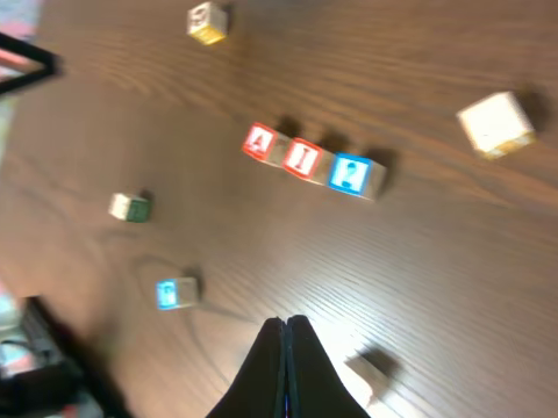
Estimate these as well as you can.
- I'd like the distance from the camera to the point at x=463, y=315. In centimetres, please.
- Around 26.5 centimeters.
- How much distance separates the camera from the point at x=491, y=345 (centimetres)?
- Around 25.3 centimeters.
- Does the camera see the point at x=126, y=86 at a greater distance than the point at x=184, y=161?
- Yes.
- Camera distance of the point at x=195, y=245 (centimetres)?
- Around 43.4 centimeters.
